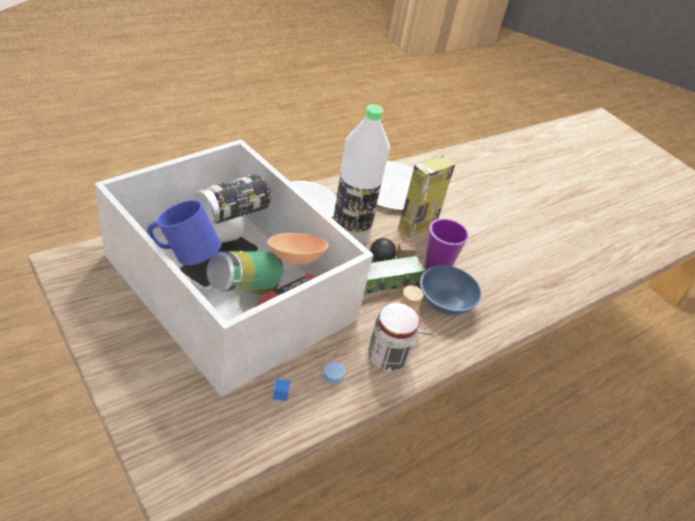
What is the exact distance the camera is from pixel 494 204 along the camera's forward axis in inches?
63.22

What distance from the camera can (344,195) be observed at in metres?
1.335

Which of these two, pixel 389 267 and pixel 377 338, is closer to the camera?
pixel 377 338

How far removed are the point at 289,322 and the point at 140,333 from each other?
272 mm

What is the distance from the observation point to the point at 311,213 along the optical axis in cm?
122.9

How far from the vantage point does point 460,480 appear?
71.61 inches

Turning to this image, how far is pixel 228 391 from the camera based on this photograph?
1.099 metres

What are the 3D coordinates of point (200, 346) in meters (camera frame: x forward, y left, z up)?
(1.081, 0.235, -0.138)

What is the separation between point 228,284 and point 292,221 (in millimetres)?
245

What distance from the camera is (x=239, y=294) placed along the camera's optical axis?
1.262 metres

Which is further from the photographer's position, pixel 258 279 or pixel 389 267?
pixel 389 267

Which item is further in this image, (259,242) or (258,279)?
(259,242)

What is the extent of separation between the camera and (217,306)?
48.48 inches

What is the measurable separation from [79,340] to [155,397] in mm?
176

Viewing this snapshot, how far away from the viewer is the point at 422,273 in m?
1.333

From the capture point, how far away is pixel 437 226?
4.489ft

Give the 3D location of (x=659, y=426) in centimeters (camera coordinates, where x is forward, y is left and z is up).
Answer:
(205.3, -99.9, -53.1)

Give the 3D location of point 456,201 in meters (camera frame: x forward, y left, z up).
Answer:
(1.589, -0.267, 0.143)

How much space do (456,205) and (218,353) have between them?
0.767m

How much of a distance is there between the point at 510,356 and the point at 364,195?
109.9 centimetres

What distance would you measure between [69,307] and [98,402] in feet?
0.694
